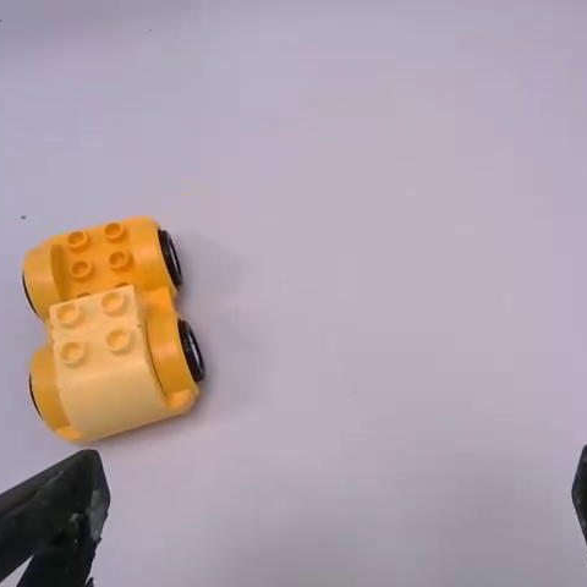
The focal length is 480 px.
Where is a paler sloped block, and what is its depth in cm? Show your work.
Location: (111, 380)
Endpoints: (41, 346), (177, 313)
Apparent size = sqrt((177 - 41)^2 + (346 - 313)^2) = 140 px
Real size ≈ 5.3 cm
Distance from the camera = focal length * real size / apparent size = 480 * 5.3 / 140 = 18.2 cm
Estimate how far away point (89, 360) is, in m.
0.17
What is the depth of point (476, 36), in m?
0.33
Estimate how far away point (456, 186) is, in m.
0.27
